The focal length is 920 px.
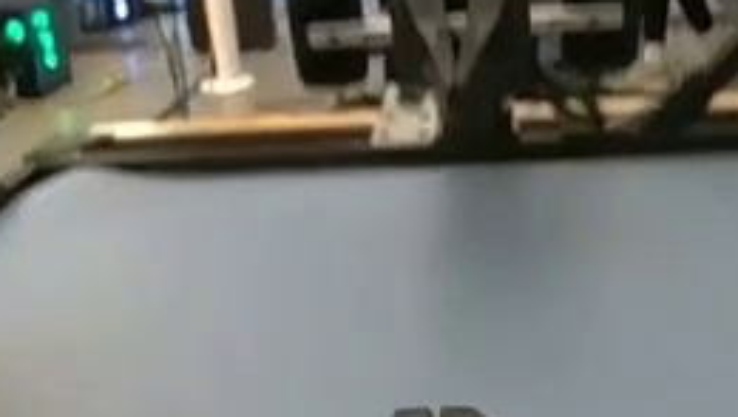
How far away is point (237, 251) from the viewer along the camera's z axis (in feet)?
1.996

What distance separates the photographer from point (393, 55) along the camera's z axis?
526mm

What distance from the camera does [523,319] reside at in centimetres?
48.7

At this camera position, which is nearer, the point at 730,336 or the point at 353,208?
the point at 730,336

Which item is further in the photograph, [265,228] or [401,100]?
[401,100]

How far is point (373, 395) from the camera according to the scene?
426 millimetres

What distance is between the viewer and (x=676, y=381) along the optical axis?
41.6 centimetres

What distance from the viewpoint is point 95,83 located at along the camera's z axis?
5.187 m

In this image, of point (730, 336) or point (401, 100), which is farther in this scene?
point (401, 100)

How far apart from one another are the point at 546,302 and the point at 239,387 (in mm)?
175

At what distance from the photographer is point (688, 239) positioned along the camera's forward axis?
57.0 centimetres

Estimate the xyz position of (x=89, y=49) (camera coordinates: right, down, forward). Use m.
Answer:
(-1.776, -0.995, 5.931)

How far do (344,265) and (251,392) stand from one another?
15.1 centimetres

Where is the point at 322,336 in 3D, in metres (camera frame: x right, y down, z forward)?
(-0.025, 0.069, 0.488)

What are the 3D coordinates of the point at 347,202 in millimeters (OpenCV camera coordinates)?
(-16, -3, 683)

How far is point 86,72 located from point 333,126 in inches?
198.03

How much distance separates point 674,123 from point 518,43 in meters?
0.285

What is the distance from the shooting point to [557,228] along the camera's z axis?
1.976 ft

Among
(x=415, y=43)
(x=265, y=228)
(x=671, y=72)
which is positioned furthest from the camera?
(x=671, y=72)

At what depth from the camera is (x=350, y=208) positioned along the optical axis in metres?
0.669

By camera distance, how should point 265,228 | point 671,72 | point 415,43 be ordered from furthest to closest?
point 671,72
point 265,228
point 415,43

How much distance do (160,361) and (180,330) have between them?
33mm

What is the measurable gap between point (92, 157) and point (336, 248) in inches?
12.52
